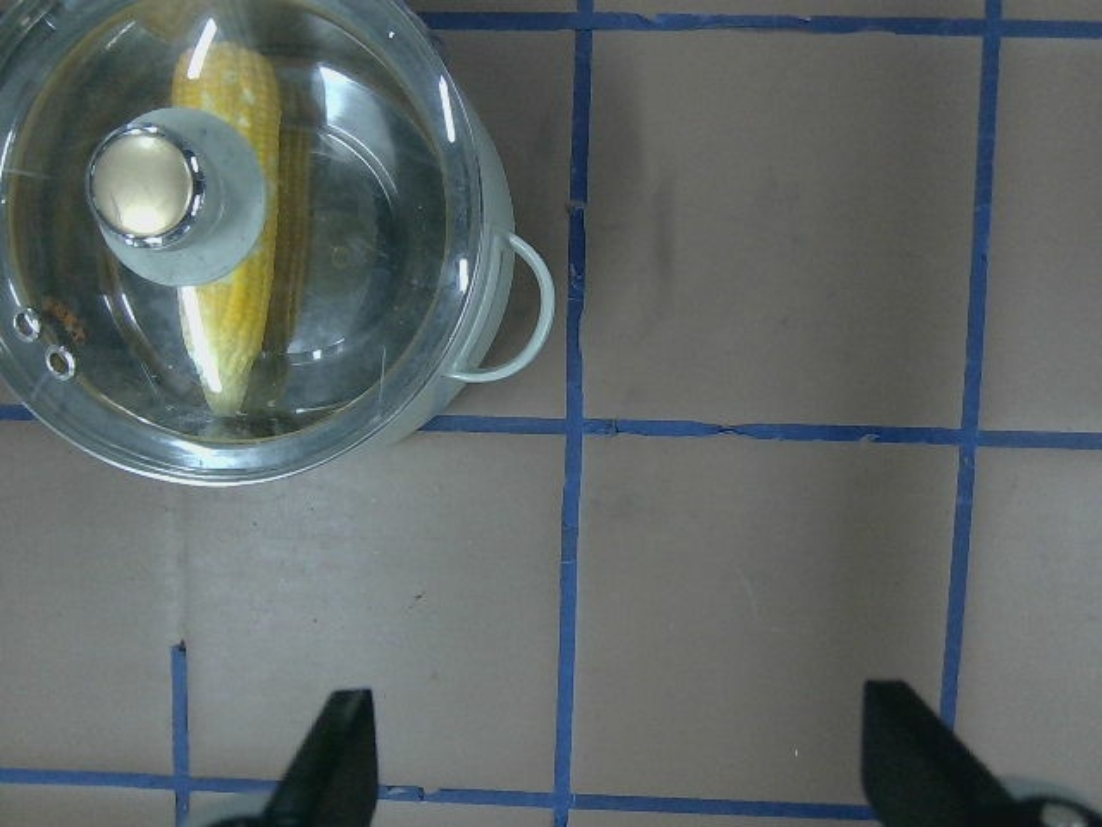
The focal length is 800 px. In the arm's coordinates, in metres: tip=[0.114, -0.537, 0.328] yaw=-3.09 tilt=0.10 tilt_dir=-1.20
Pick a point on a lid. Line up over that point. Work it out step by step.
Lid: at (243, 240)
Spot straight below the gripper: (593, 498)
Gap right in the picture ~ -0.139 m
Gap up in the picture ~ 0.126 m
Picture right, in the arm's axes = (cos(yaw), sin(yaw)) = (cos(-3.09), sin(-3.09)) = (-0.999, -0.052)
Picture up, in the arm's axes = (-sin(yaw), cos(yaw)) = (0.052, -0.999)
Move = gap right * picture right + gap up * picture up = -0.139 * (-0.999, -0.052) + 0.126 * (0.052, -0.999) = (0.145, -0.119) m
New position = tip + move = (0.114, -0.537) + (0.145, -0.119) = (0.259, -0.656) m
Distance to move = sqrt(0.145**2 + (-0.119)**2) = 0.188 m
Lined up before the move (within 0.02 m)? 0.188 >= 0.02, so no
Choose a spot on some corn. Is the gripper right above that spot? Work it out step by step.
Corn: at (224, 314)
Spot straight below the gripper: (593, 498)
Gap right in the picture ~ -0.185 m
Gap up in the picture ~ 0.107 m
Picture right, in the arm's axes = (cos(yaw), sin(yaw)) = (cos(-3.09), sin(-3.09)) = (-0.999, -0.052)
Picture up, in the arm's axes = (-sin(yaw), cos(yaw)) = (0.052, -0.999)
Move = gap right * picture right + gap up * picture up = -0.185 * (-0.999, -0.052) + 0.107 * (0.052, -0.999) = (0.190, -0.097) m
New position = tip + move = (0.114, -0.537) + (0.190, -0.097) = (0.304, -0.634) m
Distance to move = sqrt(0.190**2 + (-0.097)**2) = 0.213 m
Lined up (within 0.02 m)? 0.213 >= 0.02, so no
